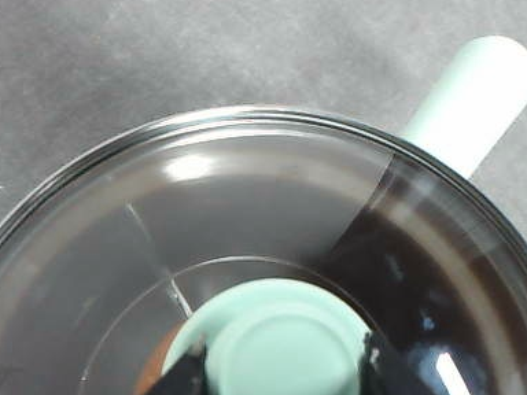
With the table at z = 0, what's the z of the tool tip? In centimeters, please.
The drop is 17.9 centimeters.
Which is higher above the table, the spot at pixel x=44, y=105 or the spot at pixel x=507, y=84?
The spot at pixel x=507, y=84 is higher.
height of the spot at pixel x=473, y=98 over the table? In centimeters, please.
Its height is 11.9 centimeters.
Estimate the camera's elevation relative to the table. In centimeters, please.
The camera is at 30.4 centimeters.
